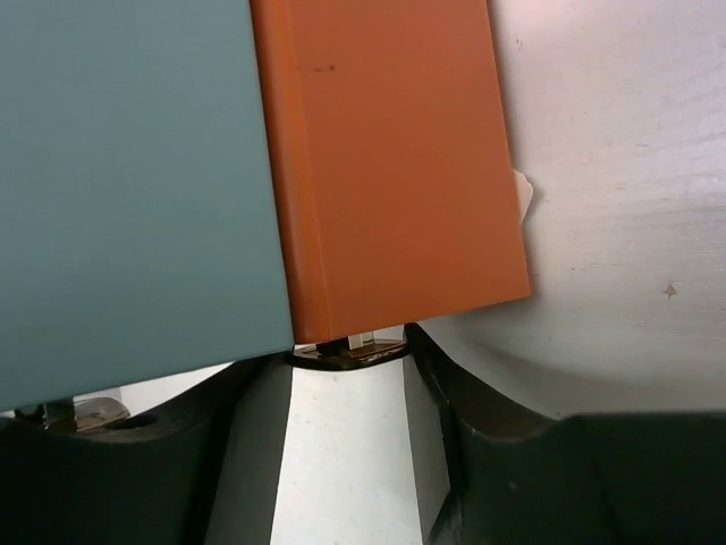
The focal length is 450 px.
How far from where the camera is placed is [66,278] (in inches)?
2.34

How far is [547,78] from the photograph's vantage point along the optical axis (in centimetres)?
11.9

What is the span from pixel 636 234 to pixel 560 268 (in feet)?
0.068

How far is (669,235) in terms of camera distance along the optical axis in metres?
0.099

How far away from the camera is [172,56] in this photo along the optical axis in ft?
0.231

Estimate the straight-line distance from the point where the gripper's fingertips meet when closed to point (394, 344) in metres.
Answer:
0.027

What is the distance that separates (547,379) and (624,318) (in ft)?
0.093

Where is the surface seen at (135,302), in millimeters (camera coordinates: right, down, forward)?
(-33, 4, 64)

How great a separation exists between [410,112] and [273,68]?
0.032 meters

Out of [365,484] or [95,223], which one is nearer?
[95,223]

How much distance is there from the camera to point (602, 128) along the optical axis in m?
0.109

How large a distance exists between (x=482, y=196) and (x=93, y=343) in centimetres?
8.9

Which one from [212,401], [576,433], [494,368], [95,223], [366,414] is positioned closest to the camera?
[576,433]

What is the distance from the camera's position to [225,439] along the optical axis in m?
0.072

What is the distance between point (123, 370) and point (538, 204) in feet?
0.353

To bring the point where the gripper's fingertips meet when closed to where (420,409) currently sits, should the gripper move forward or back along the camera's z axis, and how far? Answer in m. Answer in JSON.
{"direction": "back", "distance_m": 0.054}

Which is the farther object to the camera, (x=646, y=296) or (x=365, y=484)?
(x=365, y=484)

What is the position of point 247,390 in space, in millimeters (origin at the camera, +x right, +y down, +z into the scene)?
(-24, 23, 91)

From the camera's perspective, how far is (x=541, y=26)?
0.390ft

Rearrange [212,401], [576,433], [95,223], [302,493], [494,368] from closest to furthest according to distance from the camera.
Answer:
[576,433] → [95,223] → [212,401] → [494,368] → [302,493]

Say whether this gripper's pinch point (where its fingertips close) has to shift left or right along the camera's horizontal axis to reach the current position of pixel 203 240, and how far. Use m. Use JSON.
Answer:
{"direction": "left", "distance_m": 0.020}

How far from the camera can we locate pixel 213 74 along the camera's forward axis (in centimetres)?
7.4

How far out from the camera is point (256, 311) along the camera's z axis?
0.242ft

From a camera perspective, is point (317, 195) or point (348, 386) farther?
point (348, 386)

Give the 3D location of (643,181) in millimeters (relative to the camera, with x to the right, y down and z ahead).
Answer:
(64, -22, 102)

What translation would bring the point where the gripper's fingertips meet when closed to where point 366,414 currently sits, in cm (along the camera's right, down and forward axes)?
(0.6, 4.1, 4.6)

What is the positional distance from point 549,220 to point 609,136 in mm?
25
